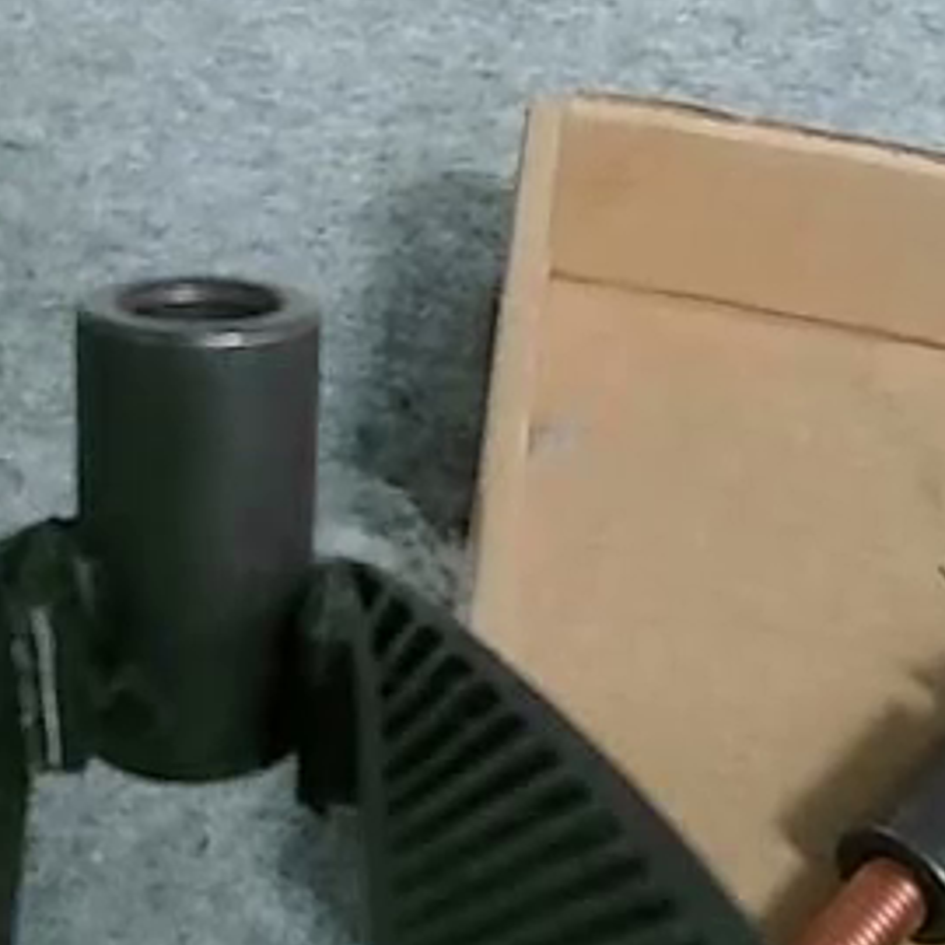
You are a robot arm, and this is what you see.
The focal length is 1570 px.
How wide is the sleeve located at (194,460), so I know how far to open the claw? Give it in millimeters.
The sleeve located at (194,460): about 19 mm.

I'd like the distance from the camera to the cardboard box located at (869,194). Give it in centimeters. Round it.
Roughly 29 cm.

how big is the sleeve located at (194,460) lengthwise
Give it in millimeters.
I make the sleeve located at (194,460) about 40 mm.

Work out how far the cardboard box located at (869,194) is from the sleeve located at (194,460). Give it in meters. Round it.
The distance is about 0.21 m.

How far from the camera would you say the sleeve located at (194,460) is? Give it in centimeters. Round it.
Close to 12 cm.

